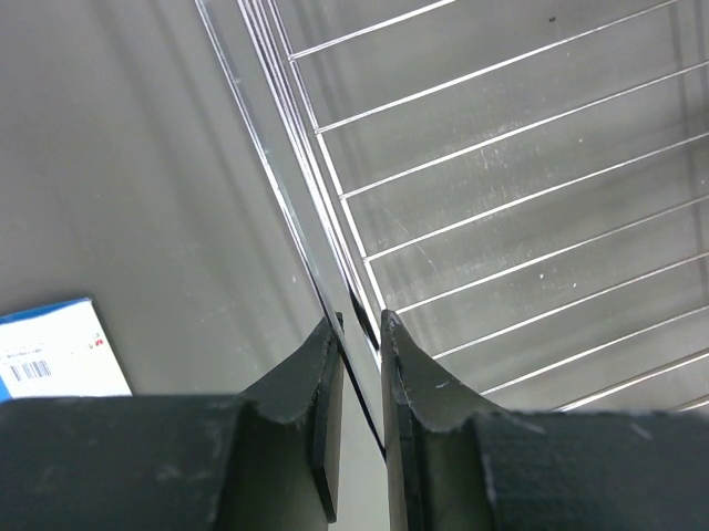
Depth-wise, point (x=392, y=360) or point (x=376, y=173): which comes first?
A) point (x=392, y=360)
B) point (x=376, y=173)
A
I'd like to know the distance between point (x=376, y=173) and point (x=131, y=139).
A) 54 millimetres
B) 496 millimetres
C) 113 millimetres
D) 237 millimetres
C
Let me know whether point (x=484, y=65) is farther from the camera than 80 millimetres.
A) Yes
B) No
A
How far from the camera would you say point (x=112, y=33) is?
A) 1161 millimetres
B) 338 millimetres
C) 626 millimetres
D) 182 millimetres
D
is point (x=131, y=139) further away than 90 millimetres from cam
A) Yes
B) No
A
